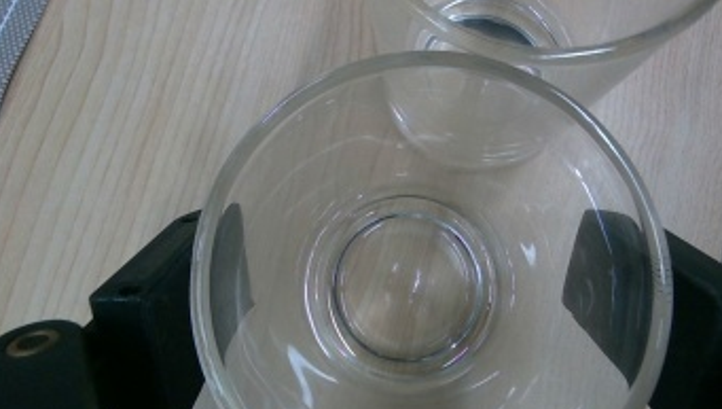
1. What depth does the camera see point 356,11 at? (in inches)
approximately 7.0 inches
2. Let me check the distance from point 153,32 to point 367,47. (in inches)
approximately 3.3 inches
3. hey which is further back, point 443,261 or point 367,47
point 367,47
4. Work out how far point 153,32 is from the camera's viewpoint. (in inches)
approximately 7.2 inches
